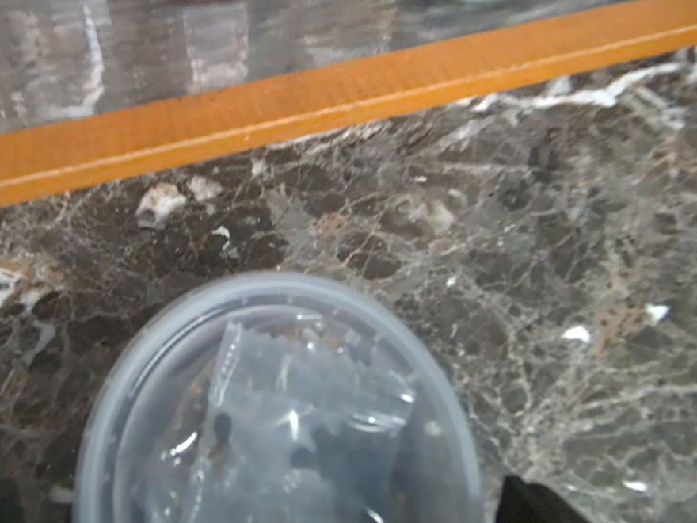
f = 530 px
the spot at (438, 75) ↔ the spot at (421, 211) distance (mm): 42
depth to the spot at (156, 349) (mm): 94
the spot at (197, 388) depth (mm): 96
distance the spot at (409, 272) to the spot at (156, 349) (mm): 99
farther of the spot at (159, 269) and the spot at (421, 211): spot at (421, 211)
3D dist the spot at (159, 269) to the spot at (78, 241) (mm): 27
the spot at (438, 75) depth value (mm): 175
